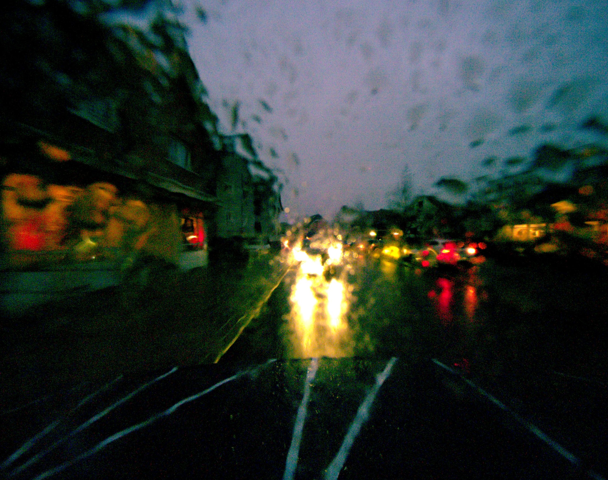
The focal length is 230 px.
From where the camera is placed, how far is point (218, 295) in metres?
6.98

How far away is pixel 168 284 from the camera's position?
328 inches

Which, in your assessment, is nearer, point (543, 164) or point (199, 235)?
point (199, 235)

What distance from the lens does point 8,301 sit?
487 cm

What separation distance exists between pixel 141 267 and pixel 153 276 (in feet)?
1.62

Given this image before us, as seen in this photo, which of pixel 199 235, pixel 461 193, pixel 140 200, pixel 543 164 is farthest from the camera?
pixel 543 164

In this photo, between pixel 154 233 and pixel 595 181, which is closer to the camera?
pixel 154 233

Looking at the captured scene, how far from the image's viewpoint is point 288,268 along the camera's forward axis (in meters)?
13.7

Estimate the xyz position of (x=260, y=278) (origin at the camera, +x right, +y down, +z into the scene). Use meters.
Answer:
(-1.85, 1.63, 10.04)

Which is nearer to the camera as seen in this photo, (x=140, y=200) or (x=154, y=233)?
(x=140, y=200)

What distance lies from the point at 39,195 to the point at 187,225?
231 inches

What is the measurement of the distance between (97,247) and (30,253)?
150 cm

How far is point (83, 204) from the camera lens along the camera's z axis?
6686mm

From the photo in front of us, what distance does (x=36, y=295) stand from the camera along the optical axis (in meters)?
5.44

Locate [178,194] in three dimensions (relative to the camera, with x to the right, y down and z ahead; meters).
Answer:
(-4.59, -1.67, 8.84)

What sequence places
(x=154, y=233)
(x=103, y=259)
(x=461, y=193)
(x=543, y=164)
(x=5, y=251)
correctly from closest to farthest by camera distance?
(x=5, y=251) → (x=103, y=259) → (x=154, y=233) → (x=461, y=193) → (x=543, y=164)

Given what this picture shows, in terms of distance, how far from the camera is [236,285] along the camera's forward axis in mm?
8509

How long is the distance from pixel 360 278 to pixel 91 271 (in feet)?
28.3

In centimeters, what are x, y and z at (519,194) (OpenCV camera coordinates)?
(2545, -542, 2630)

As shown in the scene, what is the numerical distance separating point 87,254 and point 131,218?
5.09 feet

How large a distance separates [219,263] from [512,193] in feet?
111

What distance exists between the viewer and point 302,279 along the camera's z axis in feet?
36.8

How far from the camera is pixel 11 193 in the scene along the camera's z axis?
16.8ft
